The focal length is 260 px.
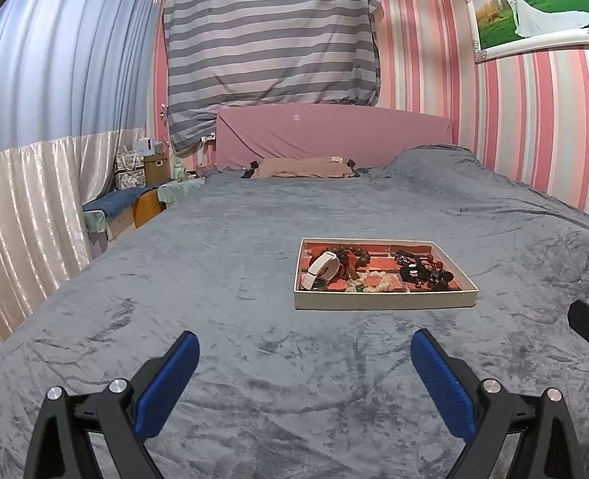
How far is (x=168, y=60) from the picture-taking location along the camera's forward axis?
171.5cm

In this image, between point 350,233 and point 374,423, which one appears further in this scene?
point 350,233

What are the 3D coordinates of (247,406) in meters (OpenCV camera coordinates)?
(-0.054, 0.184, 0.244)

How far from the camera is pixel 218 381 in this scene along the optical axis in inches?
10.86

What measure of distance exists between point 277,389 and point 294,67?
7.060ft

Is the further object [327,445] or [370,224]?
[370,224]

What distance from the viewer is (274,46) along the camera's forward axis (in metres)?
1.670

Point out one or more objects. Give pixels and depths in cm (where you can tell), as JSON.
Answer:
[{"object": "grey bedspread", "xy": [235, 273], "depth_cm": 52.9}, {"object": "pink headboard", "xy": [333, 135], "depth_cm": 193.8}, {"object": "tan pillow", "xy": [303, 167], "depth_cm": 182.7}, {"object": "white bracelet", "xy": [322, 267]}, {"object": "shallow cream jewelry tray", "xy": [384, 302], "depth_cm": 39.5}]

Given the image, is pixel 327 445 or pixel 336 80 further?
pixel 336 80

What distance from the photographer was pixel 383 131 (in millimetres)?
1902

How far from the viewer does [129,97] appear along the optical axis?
1721 mm

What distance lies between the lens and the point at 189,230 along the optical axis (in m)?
0.775

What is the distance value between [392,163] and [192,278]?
1.677 metres

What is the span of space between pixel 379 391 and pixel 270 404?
0.415 feet

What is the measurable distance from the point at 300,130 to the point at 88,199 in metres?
1.786

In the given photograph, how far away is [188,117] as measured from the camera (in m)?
1.929

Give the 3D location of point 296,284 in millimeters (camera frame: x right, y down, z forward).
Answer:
(3, 75, 432)

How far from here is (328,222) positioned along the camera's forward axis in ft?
2.688
